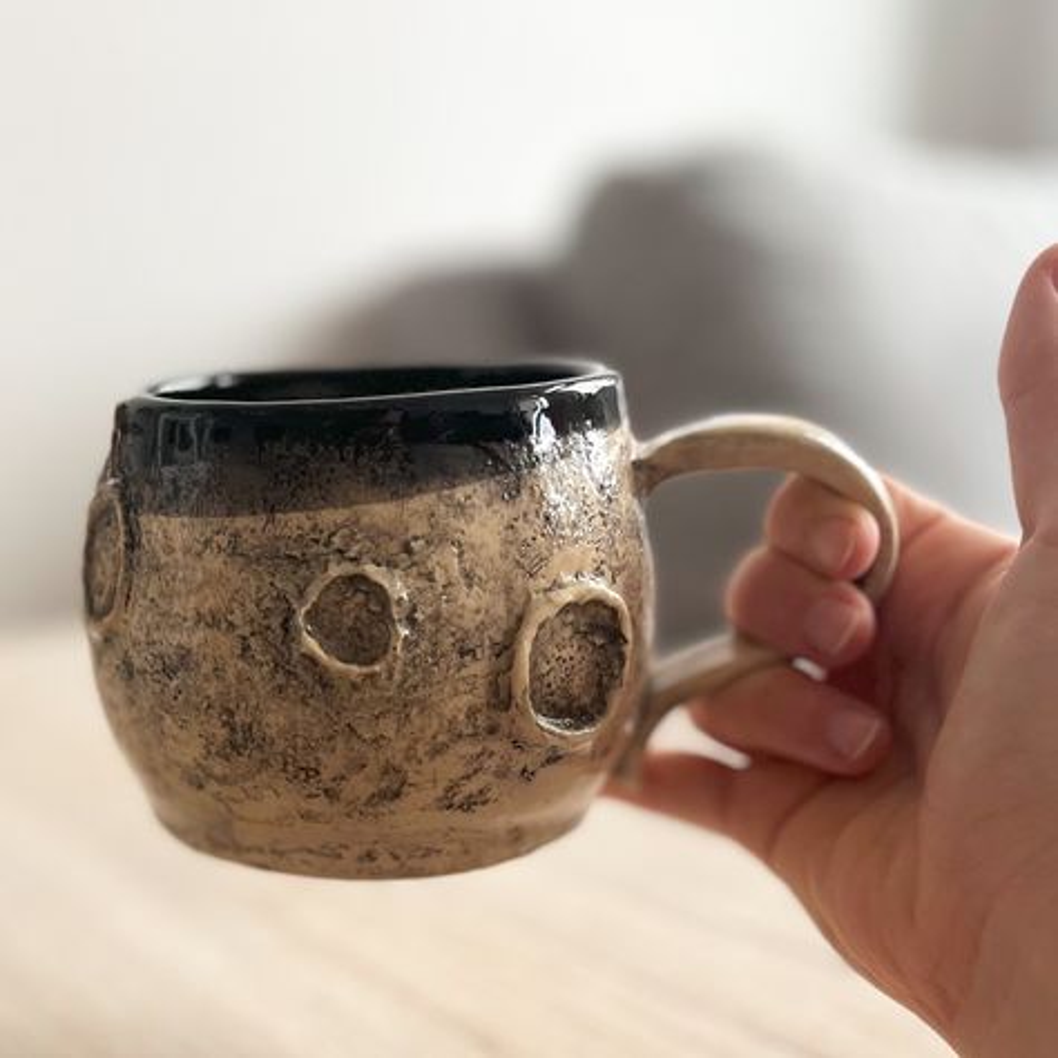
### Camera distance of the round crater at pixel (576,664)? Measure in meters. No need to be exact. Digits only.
0.33

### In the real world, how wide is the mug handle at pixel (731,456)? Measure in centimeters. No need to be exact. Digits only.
4

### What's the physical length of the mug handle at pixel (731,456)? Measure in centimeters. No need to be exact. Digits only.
6

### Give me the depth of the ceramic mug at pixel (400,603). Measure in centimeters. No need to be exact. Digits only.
32

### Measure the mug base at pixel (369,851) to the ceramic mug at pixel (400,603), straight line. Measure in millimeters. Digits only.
40

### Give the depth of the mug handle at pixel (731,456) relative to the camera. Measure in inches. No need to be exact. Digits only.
14

